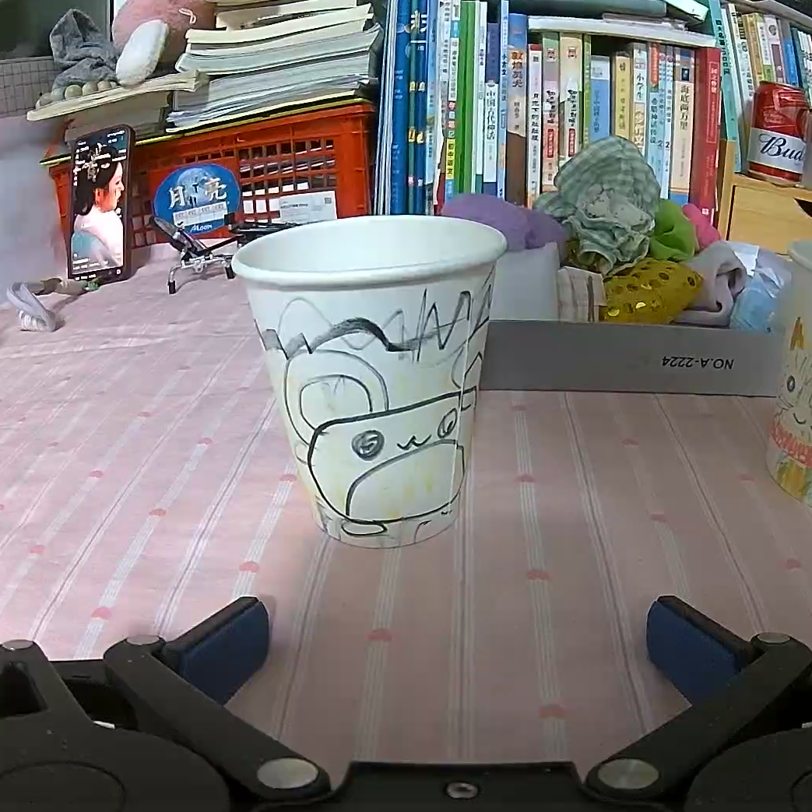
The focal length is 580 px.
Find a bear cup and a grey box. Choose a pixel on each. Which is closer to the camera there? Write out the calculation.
Bear cup: at (380, 380), depth: about 14.3 cm
Grey box: at (621, 364), depth: about 25.4 cm
Comparison: 14.3 < 25.4
Closer to the camera: bear cup
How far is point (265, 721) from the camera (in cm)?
12.7
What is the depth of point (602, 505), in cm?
19.7
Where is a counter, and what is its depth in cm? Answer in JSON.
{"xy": [76, 481], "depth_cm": 20.5}
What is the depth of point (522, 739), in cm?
12.5
